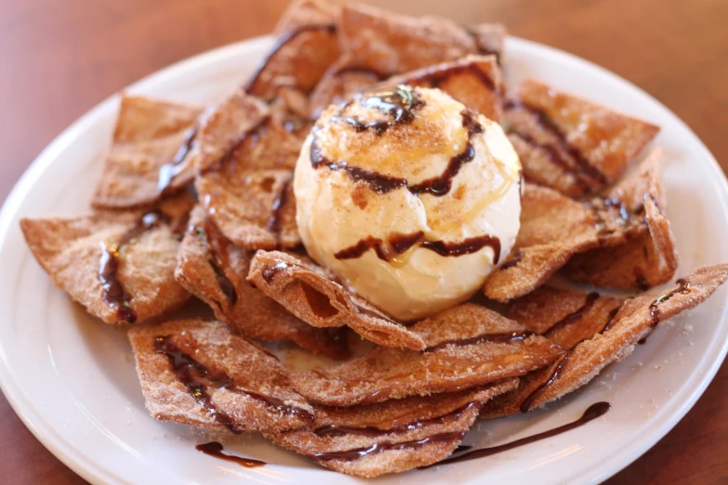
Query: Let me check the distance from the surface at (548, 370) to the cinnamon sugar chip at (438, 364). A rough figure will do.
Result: 0.03 m
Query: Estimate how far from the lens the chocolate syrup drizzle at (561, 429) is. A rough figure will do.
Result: 0.24 m
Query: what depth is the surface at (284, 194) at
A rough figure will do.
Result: 0.30 m
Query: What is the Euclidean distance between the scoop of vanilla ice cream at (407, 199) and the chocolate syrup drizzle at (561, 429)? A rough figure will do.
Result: 0.08 m
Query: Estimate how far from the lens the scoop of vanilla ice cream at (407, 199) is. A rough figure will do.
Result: 0.26 m
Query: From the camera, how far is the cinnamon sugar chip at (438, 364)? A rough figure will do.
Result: 0.25 m
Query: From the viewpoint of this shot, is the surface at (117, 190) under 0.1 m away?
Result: No
